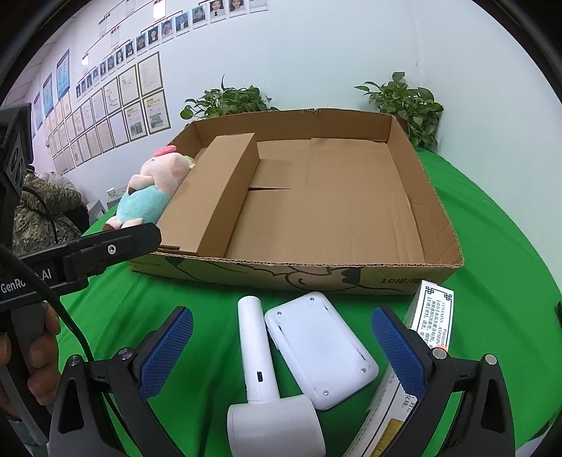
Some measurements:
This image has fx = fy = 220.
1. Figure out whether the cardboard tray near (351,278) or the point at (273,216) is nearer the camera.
the cardboard tray near (351,278)
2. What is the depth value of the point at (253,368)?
14.5 centimetres
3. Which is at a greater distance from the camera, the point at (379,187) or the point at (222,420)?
the point at (379,187)
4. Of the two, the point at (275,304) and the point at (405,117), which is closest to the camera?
the point at (275,304)
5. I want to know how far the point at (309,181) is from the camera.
34.7 centimetres
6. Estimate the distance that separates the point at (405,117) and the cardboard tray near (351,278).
97.7 centimetres
